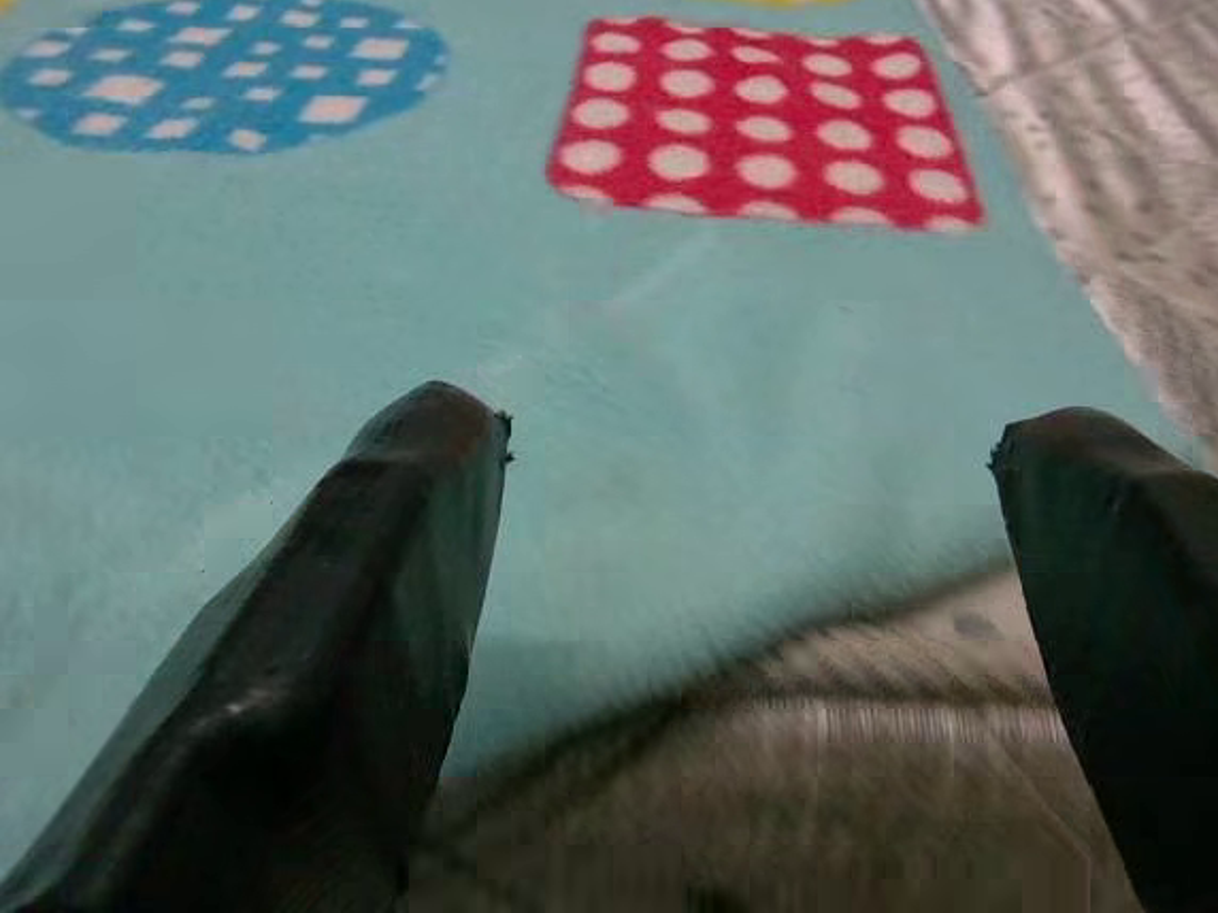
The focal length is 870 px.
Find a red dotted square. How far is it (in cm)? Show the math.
Location: (693, 120)
Edge pixels: (567, 108), (956, 136)
Size in the image = √((956 − 567)² + (136 − 108)²) = 390 px
Real size ≈ 13.7 cm
Depth = focal length × real size / size in the image = 870 × 13.7 / 390 = 30.6 cm
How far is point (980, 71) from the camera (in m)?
0.361
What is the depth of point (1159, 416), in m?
0.204
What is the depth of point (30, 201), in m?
0.223
